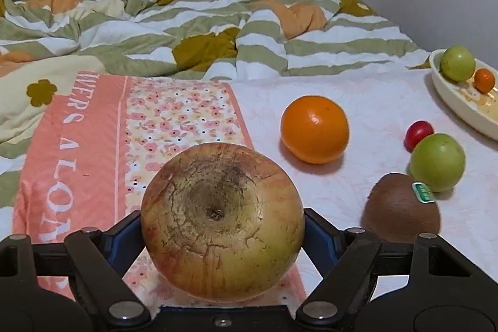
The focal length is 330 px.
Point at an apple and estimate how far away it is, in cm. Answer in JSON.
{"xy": [221, 222], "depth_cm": 11.6}
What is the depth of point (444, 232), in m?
0.221
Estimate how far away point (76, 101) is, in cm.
31.4
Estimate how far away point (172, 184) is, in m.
0.126
